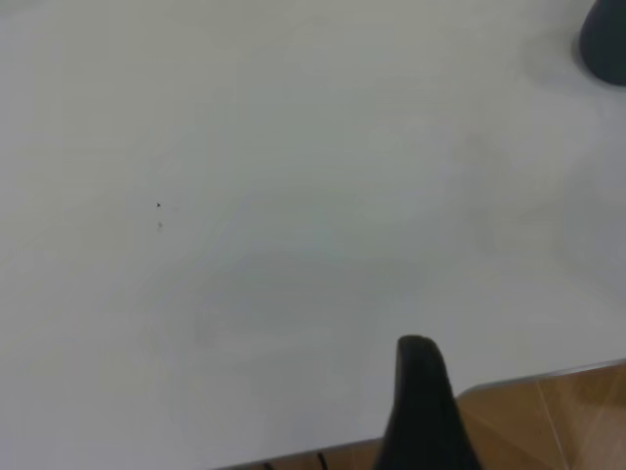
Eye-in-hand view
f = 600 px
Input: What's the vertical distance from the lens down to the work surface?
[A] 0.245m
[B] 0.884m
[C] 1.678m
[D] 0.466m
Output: [D]
